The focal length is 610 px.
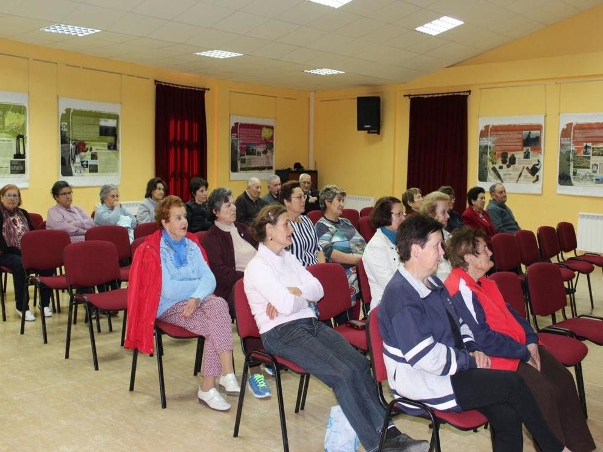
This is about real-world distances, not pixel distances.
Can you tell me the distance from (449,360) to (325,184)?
1037cm

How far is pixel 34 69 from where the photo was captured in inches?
326

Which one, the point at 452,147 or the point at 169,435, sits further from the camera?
the point at 452,147

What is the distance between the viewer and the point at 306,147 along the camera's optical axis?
12.9 m

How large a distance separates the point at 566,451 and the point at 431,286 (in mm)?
938

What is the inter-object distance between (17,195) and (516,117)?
24.7ft

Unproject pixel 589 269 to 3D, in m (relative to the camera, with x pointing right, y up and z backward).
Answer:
(2.87, -0.43, -6.05)

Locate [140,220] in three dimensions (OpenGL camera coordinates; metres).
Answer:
(-1.74, 0.06, -6.60)

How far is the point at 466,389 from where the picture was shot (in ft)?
8.02

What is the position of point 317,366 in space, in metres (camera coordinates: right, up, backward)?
(0.08, -0.67, -2.92)

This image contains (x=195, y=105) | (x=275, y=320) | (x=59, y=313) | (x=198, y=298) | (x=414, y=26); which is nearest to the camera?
(x=275, y=320)

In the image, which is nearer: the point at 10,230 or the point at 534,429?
the point at 534,429

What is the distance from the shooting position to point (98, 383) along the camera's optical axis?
3900 mm

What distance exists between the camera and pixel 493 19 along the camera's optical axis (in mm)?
8400

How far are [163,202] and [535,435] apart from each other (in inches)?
99.5

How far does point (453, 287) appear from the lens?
115 inches

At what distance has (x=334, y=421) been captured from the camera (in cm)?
290

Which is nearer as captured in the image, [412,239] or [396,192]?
[412,239]

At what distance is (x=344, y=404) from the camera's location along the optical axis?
2790mm

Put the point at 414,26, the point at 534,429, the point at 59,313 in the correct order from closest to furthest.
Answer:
the point at 534,429
the point at 59,313
the point at 414,26

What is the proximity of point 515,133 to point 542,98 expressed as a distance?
0.67 metres

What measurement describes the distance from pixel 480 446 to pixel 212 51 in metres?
7.02

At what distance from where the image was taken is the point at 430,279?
2694 mm
